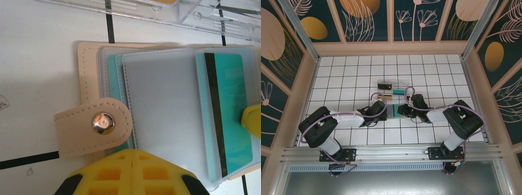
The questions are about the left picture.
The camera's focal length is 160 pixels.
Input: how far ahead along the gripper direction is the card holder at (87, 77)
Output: 23 millimeters
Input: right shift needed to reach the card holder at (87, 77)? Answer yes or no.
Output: no
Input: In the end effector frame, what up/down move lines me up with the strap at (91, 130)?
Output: up 29 millimeters
